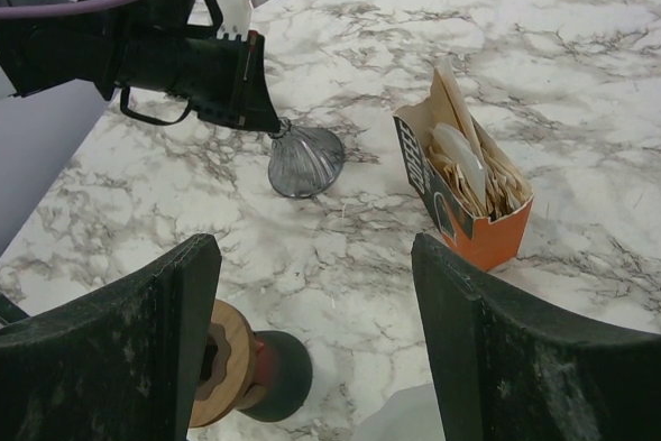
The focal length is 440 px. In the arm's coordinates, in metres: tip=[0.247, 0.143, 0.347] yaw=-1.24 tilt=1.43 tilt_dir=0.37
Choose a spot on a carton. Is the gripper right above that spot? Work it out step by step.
Carton: pixel (485, 240)
Going straight down, the gripper lands at: (440, 379)
Gap right in the image ≈ 0.063 m
Gap up in the image ≈ 0.095 m
Image right, in the arm's axes = (cos(yaw), sin(yaw)) = (cos(-1.24), sin(-1.24)) = (0.325, -0.946)
Image up, in the arm's axes = (-sin(yaw), cos(yaw)) = (0.946, 0.325)
Move = gap right * image right + gap up * image up = 0.063 * (0.325, -0.946) + 0.095 * (0.946, 0.325) = (0.110, -0.029) m
Goal = tip + move = (0.247, 0.143) + (0.110, -0.029) = (0.357, 0.114) m
Length of the move = sqrt(0.110^2 + (-0.029)^2) = 0.114 m
Lined up (within 0.02 m)? 0.114 >= 0.02, so no
